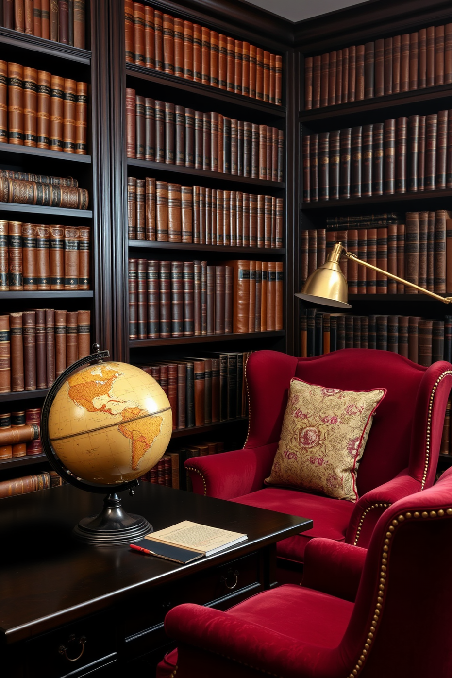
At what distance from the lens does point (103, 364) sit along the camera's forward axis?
1.87 metres

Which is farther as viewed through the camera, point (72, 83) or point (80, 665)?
point (72, 83)

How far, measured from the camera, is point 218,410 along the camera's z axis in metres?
3.68

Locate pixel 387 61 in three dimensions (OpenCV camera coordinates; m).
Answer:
(0.82, -1.41, 3.59)

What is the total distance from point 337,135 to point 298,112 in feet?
0.94

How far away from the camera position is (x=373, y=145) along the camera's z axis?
3.67 meters

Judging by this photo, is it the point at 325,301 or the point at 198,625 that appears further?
the point at 325,301

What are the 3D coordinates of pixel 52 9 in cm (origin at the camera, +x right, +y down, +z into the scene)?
(-72, -137, 294)

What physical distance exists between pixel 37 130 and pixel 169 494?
161 cm

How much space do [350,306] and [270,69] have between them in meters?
1.67

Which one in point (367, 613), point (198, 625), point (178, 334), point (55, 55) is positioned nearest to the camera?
point (367, 613)

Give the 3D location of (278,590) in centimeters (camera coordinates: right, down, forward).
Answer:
(15, 71, 198)

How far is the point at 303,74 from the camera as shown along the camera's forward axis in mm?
3936

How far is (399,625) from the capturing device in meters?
1.29

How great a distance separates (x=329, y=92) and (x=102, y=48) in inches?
52.3

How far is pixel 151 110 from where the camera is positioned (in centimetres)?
331

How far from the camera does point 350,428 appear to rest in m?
2.95

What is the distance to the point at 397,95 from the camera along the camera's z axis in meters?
3.55

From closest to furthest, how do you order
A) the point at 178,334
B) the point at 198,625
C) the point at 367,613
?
the point at 367,613
the point at 198,625
the point at 178,334

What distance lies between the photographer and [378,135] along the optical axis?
3641 mm

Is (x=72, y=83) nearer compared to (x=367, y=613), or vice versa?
(x=367, y=613)

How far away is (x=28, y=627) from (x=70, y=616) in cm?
10

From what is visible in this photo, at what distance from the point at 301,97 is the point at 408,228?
101cm
